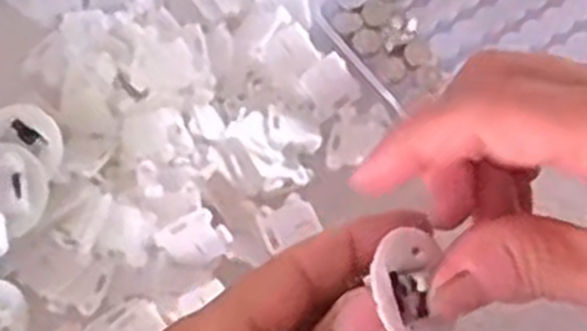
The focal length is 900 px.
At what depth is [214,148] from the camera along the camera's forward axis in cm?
31.8

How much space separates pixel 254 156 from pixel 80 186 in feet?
0.20

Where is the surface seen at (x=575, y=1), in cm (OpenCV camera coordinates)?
(11.5, -6.7, 35.9)

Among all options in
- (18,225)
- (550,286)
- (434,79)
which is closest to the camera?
(550,286)

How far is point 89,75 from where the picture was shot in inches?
13.21

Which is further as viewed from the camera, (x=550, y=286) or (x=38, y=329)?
(x=38, y=329)

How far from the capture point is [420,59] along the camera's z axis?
34.2cm

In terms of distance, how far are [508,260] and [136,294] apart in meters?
0.14

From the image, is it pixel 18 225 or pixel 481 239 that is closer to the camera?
pixel 481 239

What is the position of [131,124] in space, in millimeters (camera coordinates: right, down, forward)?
(-57, -15, 325)

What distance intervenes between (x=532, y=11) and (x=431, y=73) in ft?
0.19

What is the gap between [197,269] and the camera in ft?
1.02

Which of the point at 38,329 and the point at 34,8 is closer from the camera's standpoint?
the point at 38,329

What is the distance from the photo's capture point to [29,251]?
314 millimetres

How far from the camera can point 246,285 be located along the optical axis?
0.787 feet

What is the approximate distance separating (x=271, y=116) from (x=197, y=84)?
2.9cm

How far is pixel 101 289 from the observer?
0.31 meters

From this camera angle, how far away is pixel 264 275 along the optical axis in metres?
0.24

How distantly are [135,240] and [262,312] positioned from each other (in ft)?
0.28

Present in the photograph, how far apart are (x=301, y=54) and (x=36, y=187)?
0.351 ft

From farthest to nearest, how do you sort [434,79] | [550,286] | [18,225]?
1. [434,79]
2. [18,225]
3. [550,286]

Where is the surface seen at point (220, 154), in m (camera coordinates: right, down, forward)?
(-0.025, -0.004, 0.318)

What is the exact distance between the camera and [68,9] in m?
0.36
